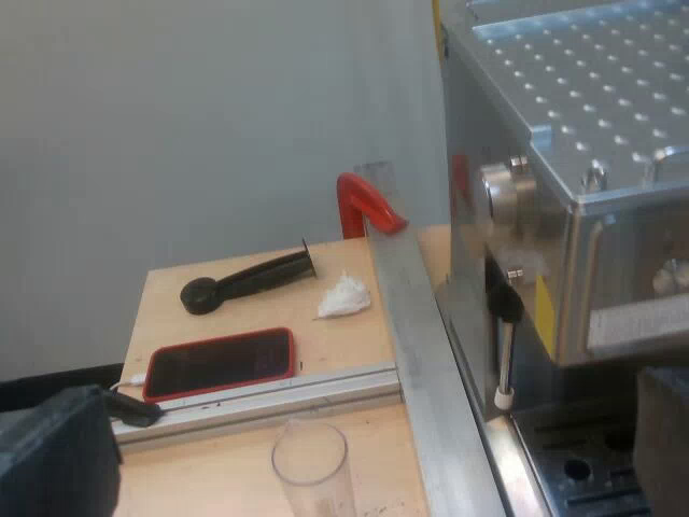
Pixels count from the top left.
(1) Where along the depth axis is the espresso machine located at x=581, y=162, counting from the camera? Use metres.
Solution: 0.29 m.
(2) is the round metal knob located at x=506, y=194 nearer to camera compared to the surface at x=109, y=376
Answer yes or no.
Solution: Yes.
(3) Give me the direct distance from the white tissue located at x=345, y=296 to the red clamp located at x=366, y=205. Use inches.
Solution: 5 in.
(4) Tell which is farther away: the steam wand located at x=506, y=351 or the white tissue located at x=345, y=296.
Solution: The white tissue.
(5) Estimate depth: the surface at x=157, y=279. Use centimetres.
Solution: 82 cm.
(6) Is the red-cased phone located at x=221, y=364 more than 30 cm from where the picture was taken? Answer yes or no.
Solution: Yes.
